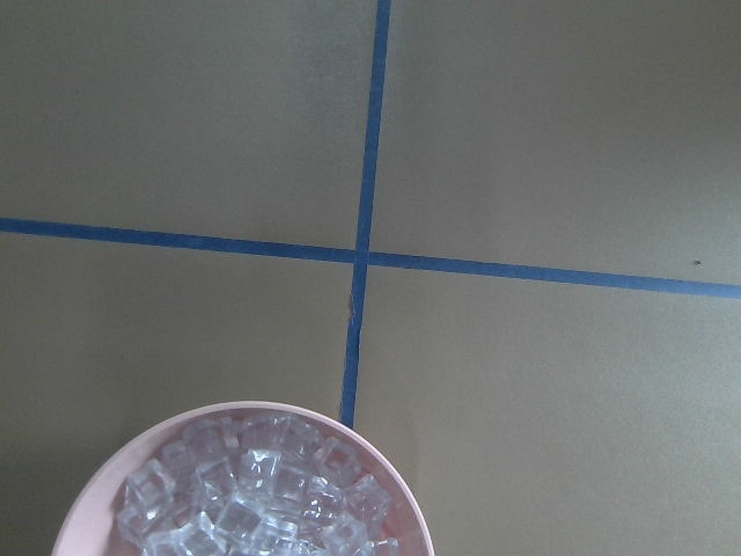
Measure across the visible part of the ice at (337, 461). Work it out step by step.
Physical size ≈ 2.9 cm
Endpoints: (320, 448), (356, 476)
Apparent size = sqrt((356 - 320)^2 + (476 - 448)^2) = 46 px
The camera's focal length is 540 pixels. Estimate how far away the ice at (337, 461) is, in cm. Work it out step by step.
Distance from the camera = focal length * physical size / apparent size = 540 * 2.9 / 46 = 34.0 cm
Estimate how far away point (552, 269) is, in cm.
40.8
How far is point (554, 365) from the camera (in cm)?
40.1
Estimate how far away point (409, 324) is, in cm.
39.5
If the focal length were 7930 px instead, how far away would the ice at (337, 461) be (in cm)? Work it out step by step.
Distance from the camera = focal length * physical size / apparent size = 7930 * 2.9 / 46 = 499.9 cm
